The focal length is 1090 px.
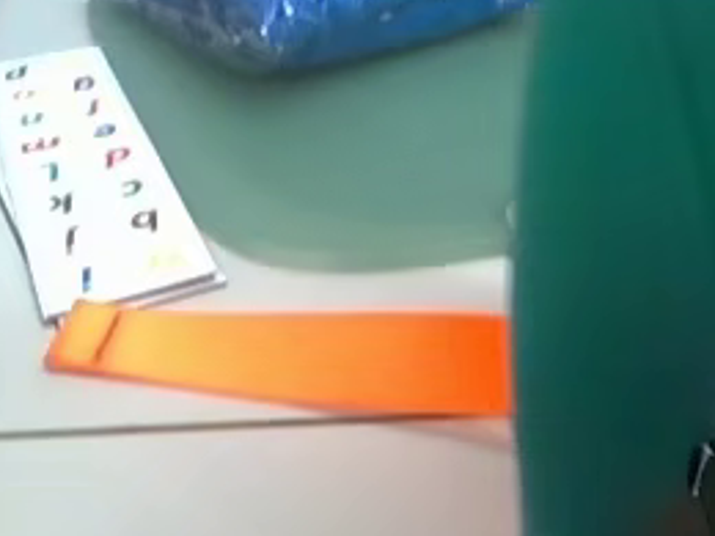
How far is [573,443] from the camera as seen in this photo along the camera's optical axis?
9.7 centimetres

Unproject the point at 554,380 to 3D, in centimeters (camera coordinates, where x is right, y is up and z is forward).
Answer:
(1.7, -1.0, 9.4)

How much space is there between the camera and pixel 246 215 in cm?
36.3

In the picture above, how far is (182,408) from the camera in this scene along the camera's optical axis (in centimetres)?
27.7

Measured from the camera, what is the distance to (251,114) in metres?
0.432

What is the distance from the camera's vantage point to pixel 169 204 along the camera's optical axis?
356mm

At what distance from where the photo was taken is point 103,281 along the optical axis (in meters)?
0.321

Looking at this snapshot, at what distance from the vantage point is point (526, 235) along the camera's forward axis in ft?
0.299

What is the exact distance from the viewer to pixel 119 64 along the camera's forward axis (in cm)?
48.2

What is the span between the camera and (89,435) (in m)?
0.273
